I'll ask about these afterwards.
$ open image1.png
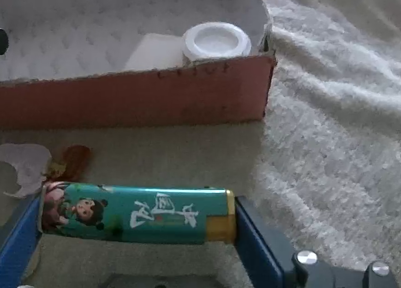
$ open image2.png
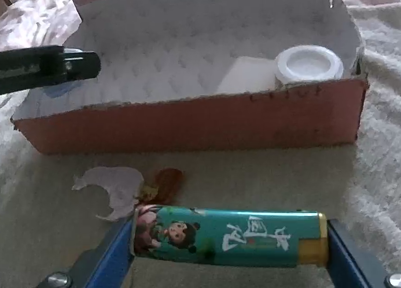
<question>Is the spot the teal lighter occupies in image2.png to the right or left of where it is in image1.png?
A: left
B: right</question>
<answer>B</answer>
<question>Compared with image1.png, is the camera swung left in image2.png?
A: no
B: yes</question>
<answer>B</answer>
